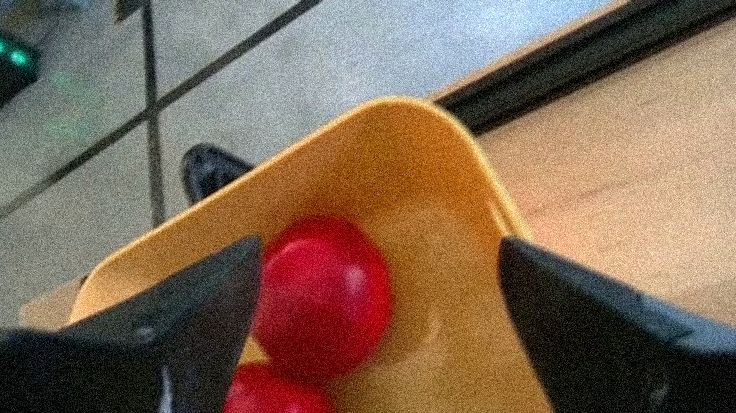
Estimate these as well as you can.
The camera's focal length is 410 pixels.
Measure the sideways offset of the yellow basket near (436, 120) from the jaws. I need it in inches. Roughly 1.0 in right.
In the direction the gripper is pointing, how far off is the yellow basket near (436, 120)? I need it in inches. The yellow basket near (436, 120) is 2.1 in ahead.
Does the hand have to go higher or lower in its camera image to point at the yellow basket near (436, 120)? The answer is up.
